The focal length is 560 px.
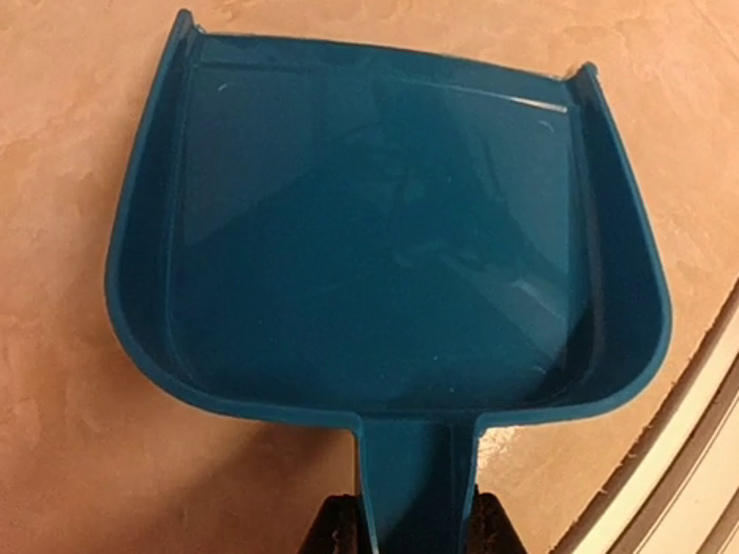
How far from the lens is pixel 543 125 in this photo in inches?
5.88

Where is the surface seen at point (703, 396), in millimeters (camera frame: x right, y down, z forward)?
(101, 38, 147)

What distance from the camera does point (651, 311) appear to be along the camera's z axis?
0.113 meters

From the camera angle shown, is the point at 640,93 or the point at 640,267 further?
the point at 640,93

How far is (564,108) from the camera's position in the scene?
15.3cm

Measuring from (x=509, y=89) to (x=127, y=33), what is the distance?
0.384 feet

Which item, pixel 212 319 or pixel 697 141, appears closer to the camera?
pixel 212 319

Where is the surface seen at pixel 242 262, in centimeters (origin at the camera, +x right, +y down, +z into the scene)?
(-2.8, -0.3, 12.2)

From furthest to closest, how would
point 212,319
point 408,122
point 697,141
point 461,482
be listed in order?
point 697,141 > point 408,122 > point 212,319 > point 461,482

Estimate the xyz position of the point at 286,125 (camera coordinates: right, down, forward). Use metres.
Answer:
(-0.021, -0.038, 0.138)

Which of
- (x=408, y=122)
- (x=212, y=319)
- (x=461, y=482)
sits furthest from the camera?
(x=408, y=122)

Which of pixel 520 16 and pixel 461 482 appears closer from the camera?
pixel 461 482

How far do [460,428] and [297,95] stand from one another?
9.6 cm

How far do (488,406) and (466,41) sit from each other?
0.111m

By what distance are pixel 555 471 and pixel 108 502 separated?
11.7 centimetres

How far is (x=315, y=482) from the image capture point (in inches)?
5.18

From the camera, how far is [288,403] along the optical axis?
0.112 meters

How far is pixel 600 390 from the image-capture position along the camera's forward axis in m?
0.107

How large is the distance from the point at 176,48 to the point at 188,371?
82 millimetres

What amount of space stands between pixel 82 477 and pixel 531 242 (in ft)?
0.423

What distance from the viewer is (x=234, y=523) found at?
5.01 inches

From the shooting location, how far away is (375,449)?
8.7 cm

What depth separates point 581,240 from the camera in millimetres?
136
